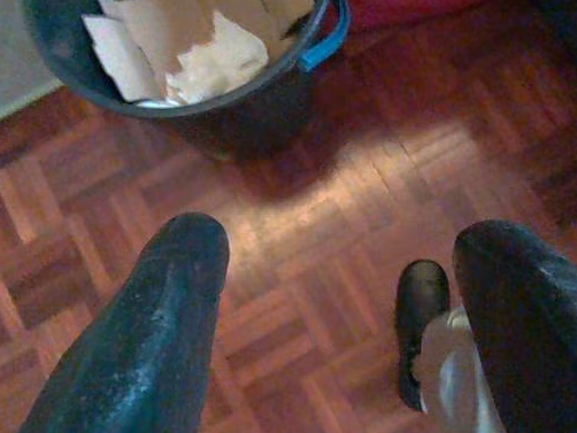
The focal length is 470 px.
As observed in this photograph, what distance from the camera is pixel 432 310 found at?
1.848 feet

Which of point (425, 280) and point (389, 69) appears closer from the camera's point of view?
point (425, 280)

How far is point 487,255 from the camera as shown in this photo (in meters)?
0.087

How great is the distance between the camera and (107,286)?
0.665 m

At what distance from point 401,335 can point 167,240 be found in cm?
54.6

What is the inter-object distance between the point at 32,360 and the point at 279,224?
1.296ft

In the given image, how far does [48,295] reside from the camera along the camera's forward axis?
67.1 cm

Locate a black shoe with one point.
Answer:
[420, 318]

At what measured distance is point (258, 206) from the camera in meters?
0.656

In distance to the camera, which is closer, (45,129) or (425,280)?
(425,280)

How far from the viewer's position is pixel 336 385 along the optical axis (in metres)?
0.609

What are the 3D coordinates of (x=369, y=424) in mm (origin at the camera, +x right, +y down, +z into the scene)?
(106, 273, 598)

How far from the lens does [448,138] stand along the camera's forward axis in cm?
64.2

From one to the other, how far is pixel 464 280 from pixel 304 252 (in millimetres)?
541

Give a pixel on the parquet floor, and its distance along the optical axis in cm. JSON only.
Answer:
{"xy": [318, 170], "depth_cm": 65.3}

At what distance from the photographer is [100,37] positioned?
495mm

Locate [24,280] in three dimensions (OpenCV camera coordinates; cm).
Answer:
(-38.0, 9.3, 67.7)

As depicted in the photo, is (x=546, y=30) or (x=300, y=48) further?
(x=546, y=30)

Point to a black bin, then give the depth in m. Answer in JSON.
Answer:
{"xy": [228, 111], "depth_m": 0.411}

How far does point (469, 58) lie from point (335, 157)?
0.247 m
